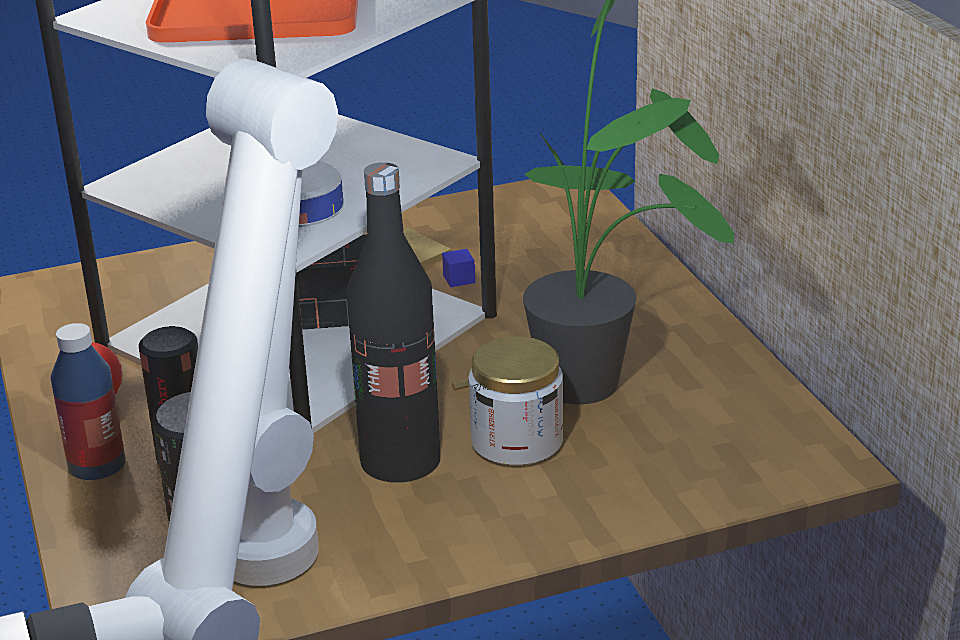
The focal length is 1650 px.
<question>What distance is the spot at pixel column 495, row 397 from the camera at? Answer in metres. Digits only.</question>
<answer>1.50</answer>
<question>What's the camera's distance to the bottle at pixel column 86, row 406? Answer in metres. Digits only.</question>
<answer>1.50</answer>
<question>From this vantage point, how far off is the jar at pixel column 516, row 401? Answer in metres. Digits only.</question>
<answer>1.50</answer>
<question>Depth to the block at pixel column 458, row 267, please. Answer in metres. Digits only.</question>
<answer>1.83</answer>
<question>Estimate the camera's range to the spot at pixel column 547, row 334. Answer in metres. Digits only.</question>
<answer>1.59</answer>
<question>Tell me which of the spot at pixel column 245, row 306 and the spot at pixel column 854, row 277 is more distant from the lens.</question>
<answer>spot at pixel column 854, row 277</answer>
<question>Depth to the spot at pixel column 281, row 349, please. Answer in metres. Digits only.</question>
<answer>1.33</answer>
